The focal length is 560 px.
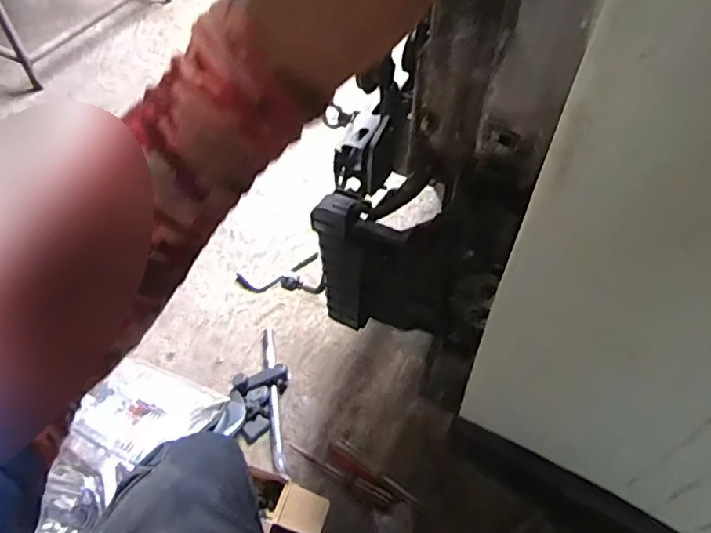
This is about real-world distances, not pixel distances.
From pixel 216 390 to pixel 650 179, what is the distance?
0.948m

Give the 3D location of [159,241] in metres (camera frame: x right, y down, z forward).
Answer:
(-0.089, -0.011, 0.254)

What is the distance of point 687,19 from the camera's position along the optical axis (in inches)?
9.48

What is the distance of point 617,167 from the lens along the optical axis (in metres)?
0.293

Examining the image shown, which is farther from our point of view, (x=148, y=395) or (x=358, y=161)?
(x=148, y=395)

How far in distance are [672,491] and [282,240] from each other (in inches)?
39.02

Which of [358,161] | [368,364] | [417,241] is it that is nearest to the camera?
[417,241]

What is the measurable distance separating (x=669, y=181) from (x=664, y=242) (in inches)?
1.42

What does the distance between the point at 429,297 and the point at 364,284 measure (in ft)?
0.227

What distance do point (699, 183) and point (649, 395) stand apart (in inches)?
7.64

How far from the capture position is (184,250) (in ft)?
0.873

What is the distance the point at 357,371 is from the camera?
1126 millimetres

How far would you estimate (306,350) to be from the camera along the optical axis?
1.142 meters

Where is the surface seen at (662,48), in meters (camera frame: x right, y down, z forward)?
(0.136, -0.097, 0.252)

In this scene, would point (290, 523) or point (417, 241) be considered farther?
point (290, 523)

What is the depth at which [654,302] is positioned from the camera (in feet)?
1.100

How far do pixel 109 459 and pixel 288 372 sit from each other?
0.345 meters

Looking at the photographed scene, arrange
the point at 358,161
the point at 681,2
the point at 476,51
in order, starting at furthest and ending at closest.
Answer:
1. the point at 358,161
2. the point at 476,51
3. the point at 681,2

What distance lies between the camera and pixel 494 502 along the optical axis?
0.936m

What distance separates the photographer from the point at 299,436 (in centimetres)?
104.3

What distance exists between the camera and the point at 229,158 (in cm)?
23.7

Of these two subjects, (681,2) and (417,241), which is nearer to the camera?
(681,2)

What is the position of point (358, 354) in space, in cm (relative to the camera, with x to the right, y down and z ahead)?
(0.6, 18.0, 114.8)
